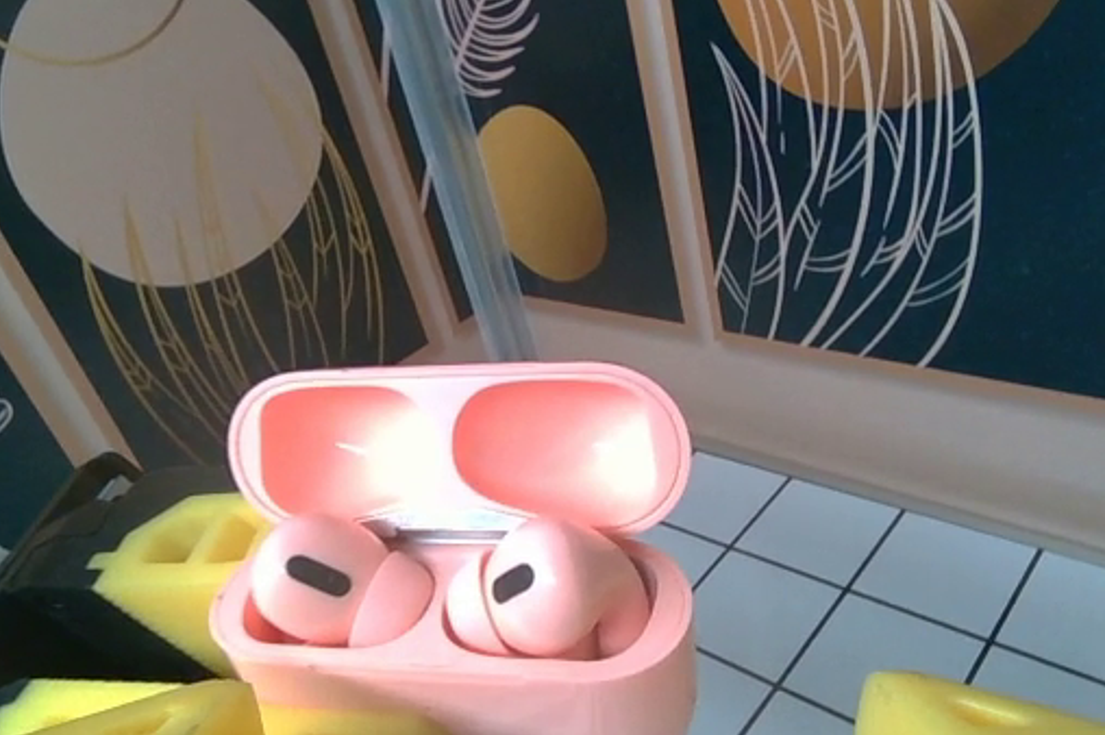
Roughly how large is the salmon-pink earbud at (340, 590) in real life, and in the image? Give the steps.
Physical span ≈ 2.1 cm
Edges: (263, 540), (403, 631)
Apparent span = √((403 - 263)² + (631 - 540)²) = 167 px
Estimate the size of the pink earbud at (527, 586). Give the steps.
Physical span ≈ 2.3 cm
Edges: (451, 583), (647, 593)
Apparent span = √((647 - 451)² + (593 - 583)²) = 196 px
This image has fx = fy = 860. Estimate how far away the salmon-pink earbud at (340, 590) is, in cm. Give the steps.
Distance = focal length × physical span / apparent span = 860 × 2.1 / 167 = 10.8 cm
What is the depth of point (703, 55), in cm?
63.1
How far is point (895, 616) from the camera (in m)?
0.60
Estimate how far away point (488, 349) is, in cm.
96.3
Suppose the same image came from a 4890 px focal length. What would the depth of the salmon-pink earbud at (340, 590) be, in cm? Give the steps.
Distance = focal length × physical span / apparent span = 4890 × 2.1 / 167 = 61.5 cm
